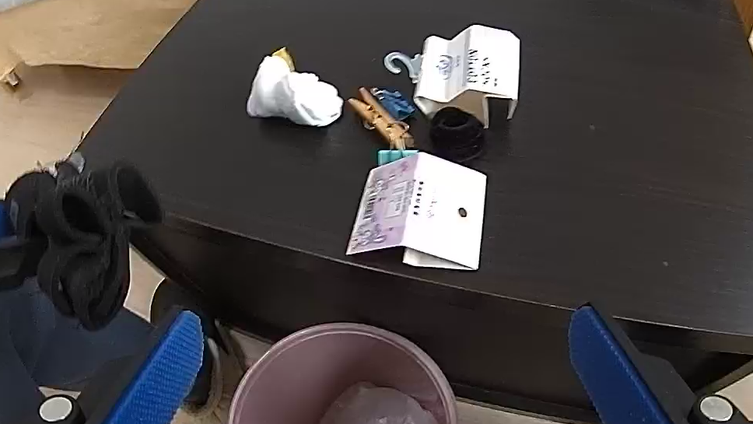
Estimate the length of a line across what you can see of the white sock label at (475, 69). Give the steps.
True span ≈ 7.0 cm
Endpoints: (415, 69), (519, 70)
Apparent span = sqrt((519 - 415)^2 + (70 - 69)^2) = 104 px
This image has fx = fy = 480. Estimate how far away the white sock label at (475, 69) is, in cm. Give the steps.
Distance from the camera = focal length * true span / apparent span = 480 * 7.0 / 104 = 32.3 cm
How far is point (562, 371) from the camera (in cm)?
38.8
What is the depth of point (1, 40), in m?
1.00
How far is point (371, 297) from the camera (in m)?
0.38
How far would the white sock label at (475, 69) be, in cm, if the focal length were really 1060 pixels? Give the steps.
Distance from the camera = focal length * true span / apparent span = 1060 * 7.0 / 104 = 71.3 cm
